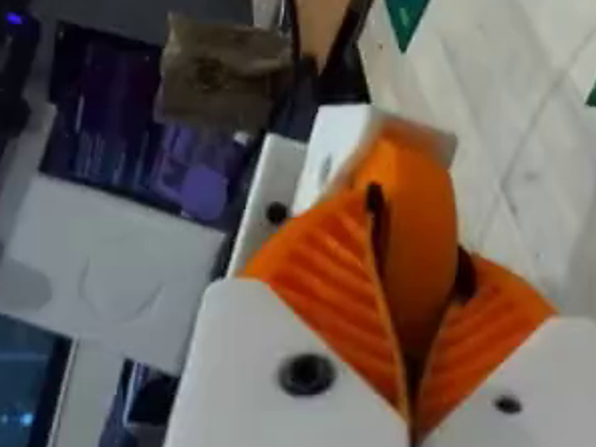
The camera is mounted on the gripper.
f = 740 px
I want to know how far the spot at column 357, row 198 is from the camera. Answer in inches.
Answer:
7.3 in
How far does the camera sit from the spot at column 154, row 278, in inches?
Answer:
11.9 in
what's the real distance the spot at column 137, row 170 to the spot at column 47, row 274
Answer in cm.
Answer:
194.7 cm
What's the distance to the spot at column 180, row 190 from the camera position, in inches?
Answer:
85.1 in
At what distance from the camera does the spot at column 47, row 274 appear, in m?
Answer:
0.303 m
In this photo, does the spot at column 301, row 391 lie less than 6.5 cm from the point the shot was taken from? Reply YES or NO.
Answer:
NO
